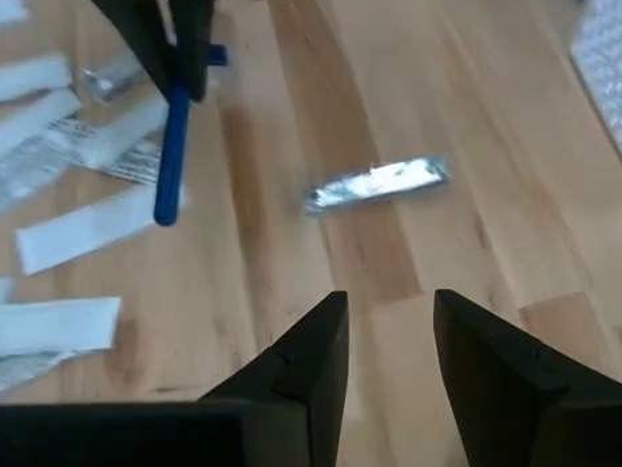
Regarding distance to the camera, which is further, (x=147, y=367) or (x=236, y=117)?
(x=236, y=117)

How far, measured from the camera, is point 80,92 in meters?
0.291

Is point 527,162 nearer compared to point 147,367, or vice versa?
point 147,367

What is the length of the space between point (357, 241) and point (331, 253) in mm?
16

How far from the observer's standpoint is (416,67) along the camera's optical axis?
0.275m

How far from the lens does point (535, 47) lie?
272 mm

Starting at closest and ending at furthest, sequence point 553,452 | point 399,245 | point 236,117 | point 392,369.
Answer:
point 553,452 < point 392,369 < point 399,245 < point 236,117

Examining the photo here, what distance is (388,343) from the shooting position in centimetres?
21.2

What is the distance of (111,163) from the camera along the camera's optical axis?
262mm

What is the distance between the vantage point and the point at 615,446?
0.041 m

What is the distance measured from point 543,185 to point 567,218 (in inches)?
0.91

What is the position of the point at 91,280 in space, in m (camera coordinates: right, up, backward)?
(-0.114, -0.025, -0.240)

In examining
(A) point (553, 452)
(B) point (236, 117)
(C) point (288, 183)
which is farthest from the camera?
(B) point (236, 117)

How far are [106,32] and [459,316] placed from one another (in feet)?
1.050

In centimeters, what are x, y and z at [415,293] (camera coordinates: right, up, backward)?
(5.4, -3.1, -22.0)

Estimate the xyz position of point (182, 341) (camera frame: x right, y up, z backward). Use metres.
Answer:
(-0.063, -0.054, -0.223)

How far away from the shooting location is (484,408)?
0.073m

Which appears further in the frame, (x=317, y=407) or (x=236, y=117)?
(x=236, y=117)

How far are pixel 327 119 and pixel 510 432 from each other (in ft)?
0.742

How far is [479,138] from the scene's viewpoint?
25.1 centimetres

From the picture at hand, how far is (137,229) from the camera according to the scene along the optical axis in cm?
24.9

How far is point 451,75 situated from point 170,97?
0.556 ft

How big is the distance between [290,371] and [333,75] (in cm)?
24.6
